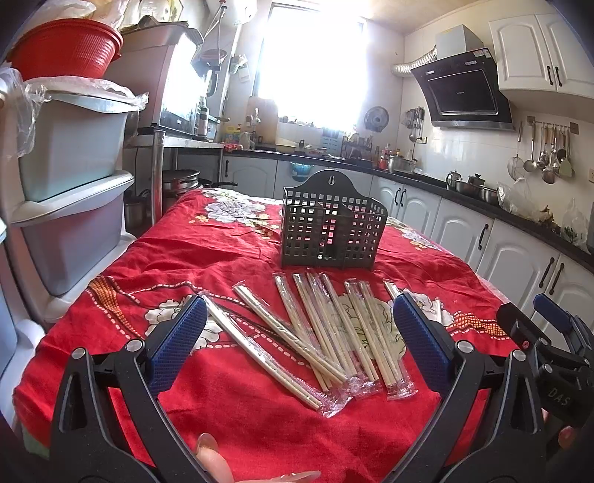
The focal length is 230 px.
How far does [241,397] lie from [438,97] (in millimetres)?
2191

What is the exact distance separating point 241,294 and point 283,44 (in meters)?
2.671

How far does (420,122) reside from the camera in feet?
6.167

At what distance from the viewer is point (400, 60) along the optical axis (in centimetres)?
194.5

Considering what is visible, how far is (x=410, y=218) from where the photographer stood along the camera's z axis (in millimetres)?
1382

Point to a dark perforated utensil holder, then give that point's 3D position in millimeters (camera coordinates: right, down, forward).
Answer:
(332,232), at (60, -9, 380)

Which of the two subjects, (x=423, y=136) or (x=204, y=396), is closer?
(x=204, y=396)

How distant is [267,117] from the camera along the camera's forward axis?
201.7 cm

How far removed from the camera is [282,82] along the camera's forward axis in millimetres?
1998

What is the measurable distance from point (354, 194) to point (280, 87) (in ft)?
7.160

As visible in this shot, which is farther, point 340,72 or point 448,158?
point 340,72

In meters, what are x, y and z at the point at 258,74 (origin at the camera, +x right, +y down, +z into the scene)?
(-0.394, -1.698, 1.925)

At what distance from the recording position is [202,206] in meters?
0.597

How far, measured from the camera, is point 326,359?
0.201 meters

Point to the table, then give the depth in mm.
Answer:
[208, 245], 397 mm

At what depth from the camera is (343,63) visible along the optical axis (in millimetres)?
1982

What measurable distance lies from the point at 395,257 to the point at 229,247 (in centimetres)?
32.3

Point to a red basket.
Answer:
[62, 48]

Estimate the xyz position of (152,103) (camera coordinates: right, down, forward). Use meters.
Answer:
(-0.390, -0.362, 0.448)

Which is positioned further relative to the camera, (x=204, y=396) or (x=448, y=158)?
(x=448, y=158)
